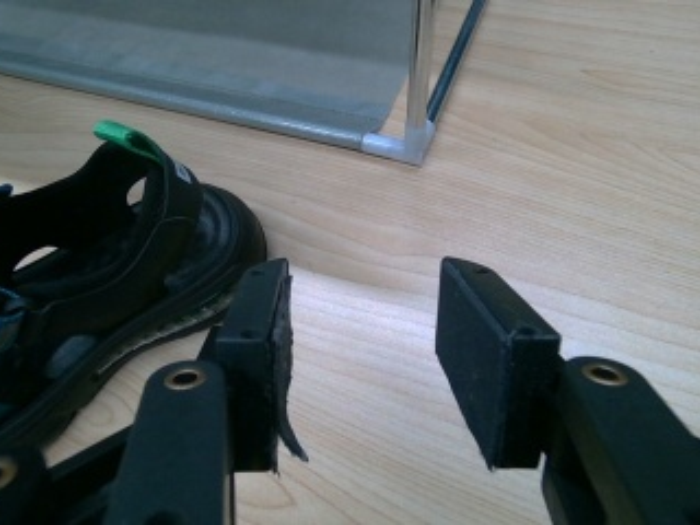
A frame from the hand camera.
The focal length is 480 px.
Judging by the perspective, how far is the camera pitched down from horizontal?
59 degrees

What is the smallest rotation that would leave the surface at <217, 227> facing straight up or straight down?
10 degrees

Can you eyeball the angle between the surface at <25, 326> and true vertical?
6 degrees

